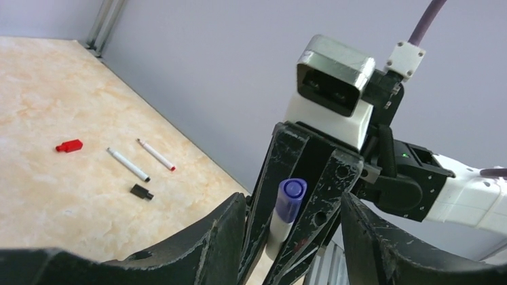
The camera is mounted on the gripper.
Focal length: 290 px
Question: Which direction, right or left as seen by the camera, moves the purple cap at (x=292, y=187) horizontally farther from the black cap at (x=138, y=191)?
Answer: right

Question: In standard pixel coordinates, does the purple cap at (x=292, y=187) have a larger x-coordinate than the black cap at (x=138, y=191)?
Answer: yes

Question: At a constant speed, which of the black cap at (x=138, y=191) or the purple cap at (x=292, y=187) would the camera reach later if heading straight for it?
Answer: the black cap

